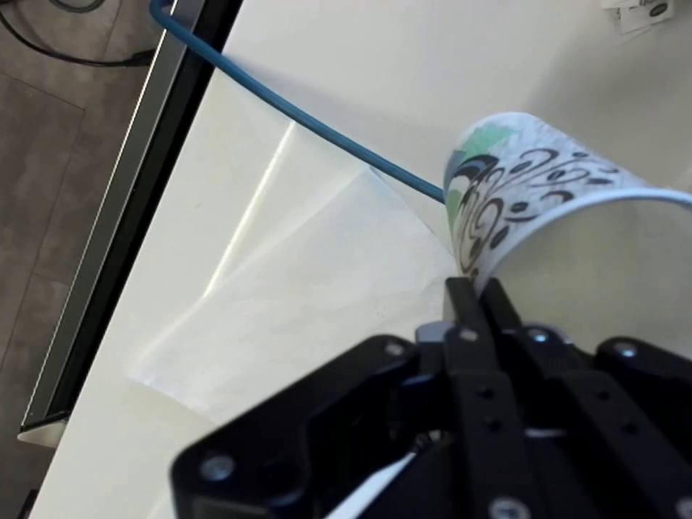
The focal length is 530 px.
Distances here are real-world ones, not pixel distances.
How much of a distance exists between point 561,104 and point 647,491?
15.24 inches

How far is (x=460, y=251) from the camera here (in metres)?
0.182

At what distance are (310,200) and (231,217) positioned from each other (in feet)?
0.207

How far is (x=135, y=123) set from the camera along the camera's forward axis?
1.412ft

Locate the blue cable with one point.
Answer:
(331, 132)

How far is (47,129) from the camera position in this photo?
121.4cm

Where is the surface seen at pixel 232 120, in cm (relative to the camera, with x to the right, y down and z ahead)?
(-8.0, -9.9, 38.2)

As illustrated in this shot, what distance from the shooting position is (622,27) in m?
0.377

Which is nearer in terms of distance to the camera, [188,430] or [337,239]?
[337,239]

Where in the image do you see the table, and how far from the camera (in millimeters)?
(370,64), 373 millimeters

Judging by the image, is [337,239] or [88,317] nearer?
[337,239]

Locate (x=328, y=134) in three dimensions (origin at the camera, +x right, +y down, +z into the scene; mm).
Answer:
(-11, -83, 353)

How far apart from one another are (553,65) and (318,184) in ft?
0.647

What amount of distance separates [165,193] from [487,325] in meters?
0.325

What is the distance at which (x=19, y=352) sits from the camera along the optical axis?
1.497 m

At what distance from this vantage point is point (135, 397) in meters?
0.502

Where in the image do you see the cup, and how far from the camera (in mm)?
(533, 188), 158 mm

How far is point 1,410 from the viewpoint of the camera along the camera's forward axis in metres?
1.587

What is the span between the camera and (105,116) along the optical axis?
1215 millimetres

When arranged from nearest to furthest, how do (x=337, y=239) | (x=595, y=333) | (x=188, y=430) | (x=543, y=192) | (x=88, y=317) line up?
(x=543, y=192), (x=595, y=333), (x=337, y=239), (x=88, y=317), (x=188, y=430)
